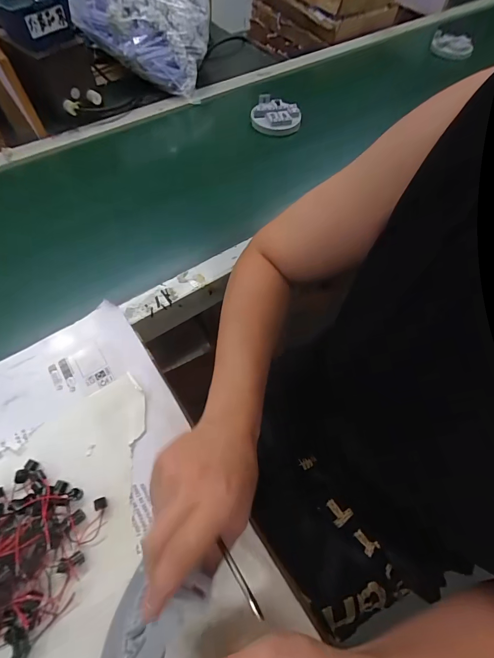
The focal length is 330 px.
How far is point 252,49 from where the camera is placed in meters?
0.923

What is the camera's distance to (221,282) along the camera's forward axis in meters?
0.480

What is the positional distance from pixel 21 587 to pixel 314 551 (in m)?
0.317

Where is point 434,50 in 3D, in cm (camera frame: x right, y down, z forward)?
(51.1, -75.9, 89.1)

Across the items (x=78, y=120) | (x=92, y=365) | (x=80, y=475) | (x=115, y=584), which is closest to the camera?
(x=115, y=584)

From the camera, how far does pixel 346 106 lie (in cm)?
92.2

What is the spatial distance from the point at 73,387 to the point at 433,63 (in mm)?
1188

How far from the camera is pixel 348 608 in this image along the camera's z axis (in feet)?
1.305

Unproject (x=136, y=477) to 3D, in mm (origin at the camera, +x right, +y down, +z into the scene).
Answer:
(-117, 157, 345)

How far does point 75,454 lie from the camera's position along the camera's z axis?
0.353 metres

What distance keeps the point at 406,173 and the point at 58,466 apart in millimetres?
422

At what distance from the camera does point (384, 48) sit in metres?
0.966

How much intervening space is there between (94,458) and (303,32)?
1251mm

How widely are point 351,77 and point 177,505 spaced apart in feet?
3.752

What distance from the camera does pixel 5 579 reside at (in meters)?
0.284

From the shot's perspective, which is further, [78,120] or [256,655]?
[78,120]

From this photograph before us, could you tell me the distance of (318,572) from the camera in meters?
0.407

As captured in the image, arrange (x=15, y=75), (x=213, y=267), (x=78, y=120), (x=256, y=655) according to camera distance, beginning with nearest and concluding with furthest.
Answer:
(x=256, y=655) < (x=213, y=267) < (x=15, y=75) < (x=78, y=120)

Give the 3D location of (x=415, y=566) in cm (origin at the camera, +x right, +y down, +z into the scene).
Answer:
(21.0, 29.7, 40.8)

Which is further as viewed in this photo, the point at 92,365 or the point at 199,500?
the point at 92,365

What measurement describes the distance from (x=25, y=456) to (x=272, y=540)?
1.022 ft

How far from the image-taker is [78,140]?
64.1cm

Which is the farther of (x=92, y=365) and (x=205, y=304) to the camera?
(x=205, y=304)
